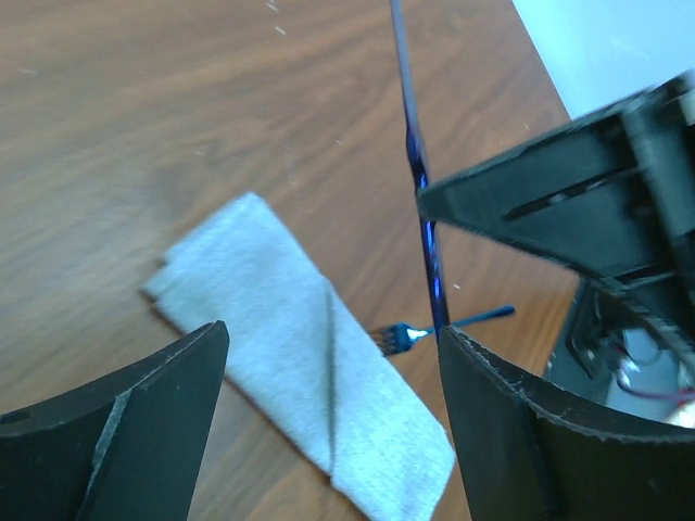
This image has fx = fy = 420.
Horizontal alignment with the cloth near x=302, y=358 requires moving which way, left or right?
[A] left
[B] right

[A] left

